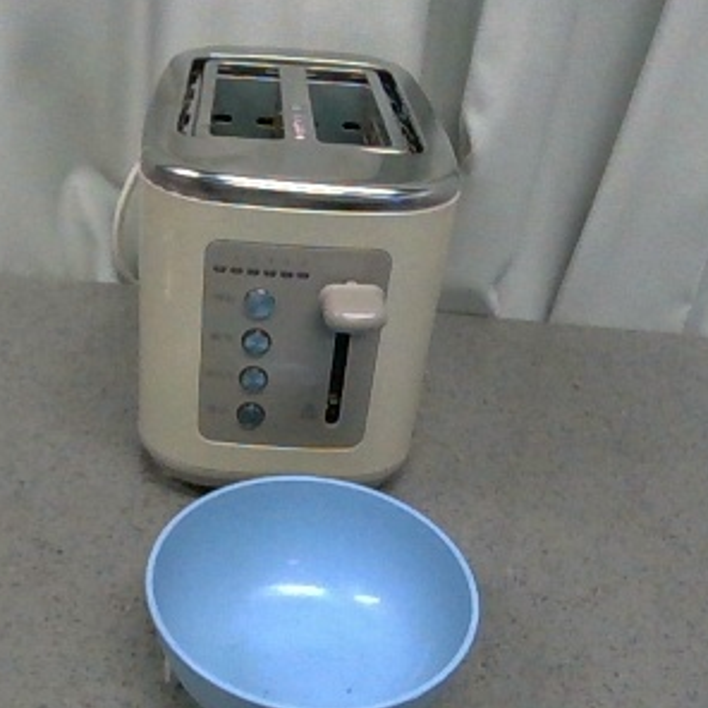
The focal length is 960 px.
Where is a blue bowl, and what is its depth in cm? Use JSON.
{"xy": [312, 601], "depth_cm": 44.8}
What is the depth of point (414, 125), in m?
0.491
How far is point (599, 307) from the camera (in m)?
0.706
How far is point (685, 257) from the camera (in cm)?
67.1
